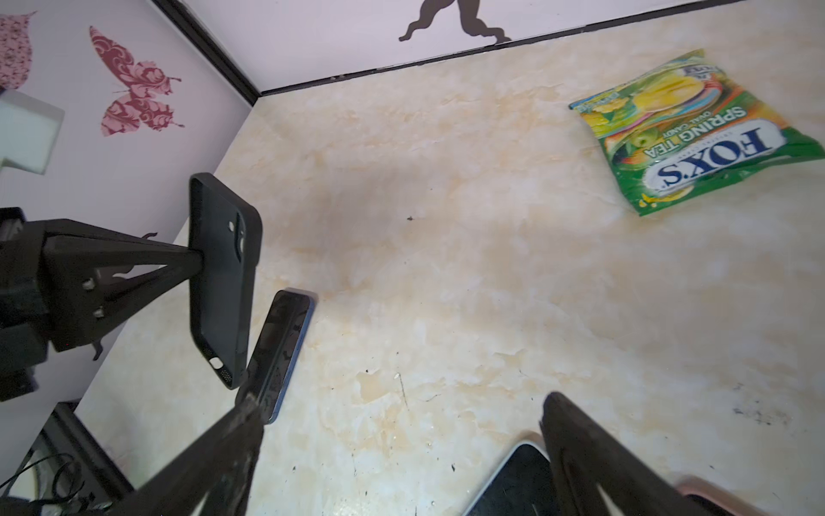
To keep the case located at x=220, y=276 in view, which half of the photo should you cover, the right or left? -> right
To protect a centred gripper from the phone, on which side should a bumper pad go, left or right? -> left
